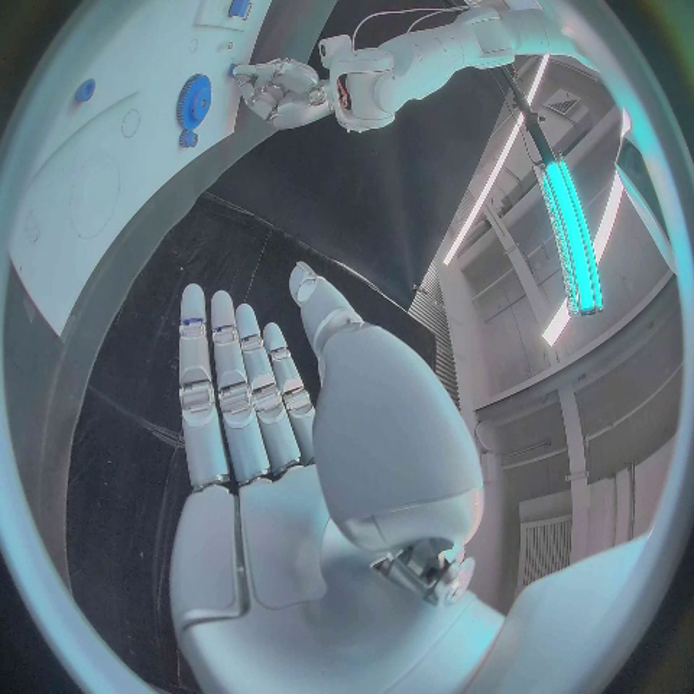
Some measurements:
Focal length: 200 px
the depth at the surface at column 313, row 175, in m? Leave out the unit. 0.83
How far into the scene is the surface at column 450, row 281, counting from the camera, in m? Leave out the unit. 2.10
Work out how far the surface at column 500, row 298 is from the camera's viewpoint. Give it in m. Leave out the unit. 2.17
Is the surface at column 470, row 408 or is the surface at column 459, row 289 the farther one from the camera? surface at column 459, row 289
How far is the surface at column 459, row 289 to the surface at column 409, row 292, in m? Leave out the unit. 1.39
